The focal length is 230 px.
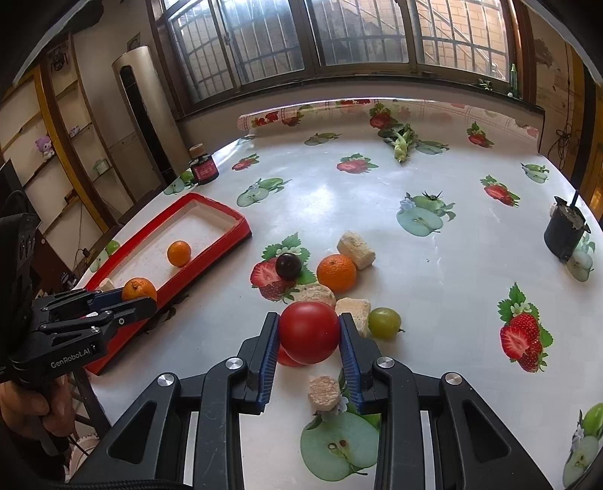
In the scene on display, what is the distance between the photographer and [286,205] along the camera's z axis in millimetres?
335

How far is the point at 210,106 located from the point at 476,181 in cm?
194.9

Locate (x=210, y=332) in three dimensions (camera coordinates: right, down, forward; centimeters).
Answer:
(-9.9, 7.4, 21.2)

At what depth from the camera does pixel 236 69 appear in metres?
1.27

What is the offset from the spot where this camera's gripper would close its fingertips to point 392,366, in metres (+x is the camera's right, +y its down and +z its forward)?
(0.028, 0.001, -0.058)

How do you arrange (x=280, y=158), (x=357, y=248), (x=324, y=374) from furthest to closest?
1. (x=280, y=158)
2. (x=357, y=248)
3. (x=324, y=374)

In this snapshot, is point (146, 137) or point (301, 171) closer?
point (301, 171)

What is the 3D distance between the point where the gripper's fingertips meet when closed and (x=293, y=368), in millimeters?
71

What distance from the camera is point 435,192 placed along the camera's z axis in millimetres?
297

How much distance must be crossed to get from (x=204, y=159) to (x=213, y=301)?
1.209 ft

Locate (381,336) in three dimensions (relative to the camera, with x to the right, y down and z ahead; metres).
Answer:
(0.058, 0.060, 0.167)

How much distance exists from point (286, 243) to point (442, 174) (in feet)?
0.95

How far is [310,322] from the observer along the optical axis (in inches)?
4.02

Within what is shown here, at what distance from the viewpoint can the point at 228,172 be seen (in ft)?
1.63

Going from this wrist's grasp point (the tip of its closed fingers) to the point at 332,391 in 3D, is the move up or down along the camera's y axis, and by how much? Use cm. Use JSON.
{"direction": "down", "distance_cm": 5.5}

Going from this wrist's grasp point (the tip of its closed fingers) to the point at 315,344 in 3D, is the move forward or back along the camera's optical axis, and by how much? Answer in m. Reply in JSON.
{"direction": "back", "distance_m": 0.029}

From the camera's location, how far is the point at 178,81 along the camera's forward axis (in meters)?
1.40

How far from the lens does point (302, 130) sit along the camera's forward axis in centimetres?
58.9

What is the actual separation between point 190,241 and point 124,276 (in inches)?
5.82

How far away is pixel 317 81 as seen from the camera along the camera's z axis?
108.1cm

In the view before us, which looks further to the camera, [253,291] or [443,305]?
[253,291]

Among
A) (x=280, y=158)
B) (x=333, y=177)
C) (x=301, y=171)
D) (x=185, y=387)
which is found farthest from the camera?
(x=280, y=158)

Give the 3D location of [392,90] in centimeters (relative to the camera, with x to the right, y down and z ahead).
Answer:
(46.3, -92.1, 95.1)

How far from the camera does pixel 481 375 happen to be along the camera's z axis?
0.13 metres

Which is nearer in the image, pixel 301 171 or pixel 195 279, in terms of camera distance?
pixel 195 279

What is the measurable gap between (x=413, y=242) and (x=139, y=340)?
346 mm

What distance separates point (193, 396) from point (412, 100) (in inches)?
25.25
